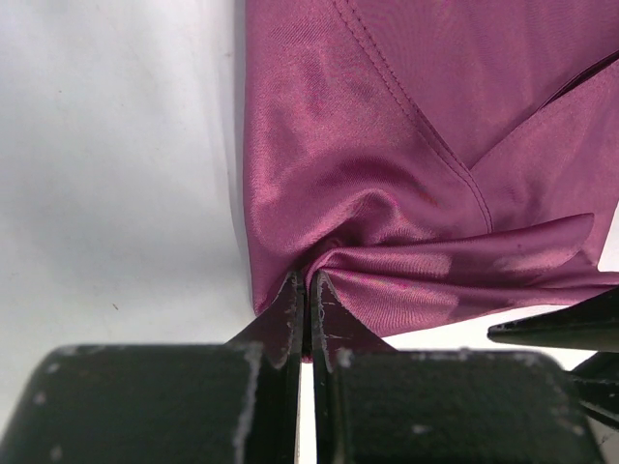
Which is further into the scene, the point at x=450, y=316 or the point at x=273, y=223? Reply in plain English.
Looks like the point at x=450, y=316.
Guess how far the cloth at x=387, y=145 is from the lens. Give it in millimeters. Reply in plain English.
Approximately 156 mm.
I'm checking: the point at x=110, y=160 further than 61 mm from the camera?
Yes
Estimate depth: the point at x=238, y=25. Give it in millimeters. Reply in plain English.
Maybe 123 mm.
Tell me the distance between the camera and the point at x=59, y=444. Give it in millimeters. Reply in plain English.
Roughly 30 mm from the viewpoint.
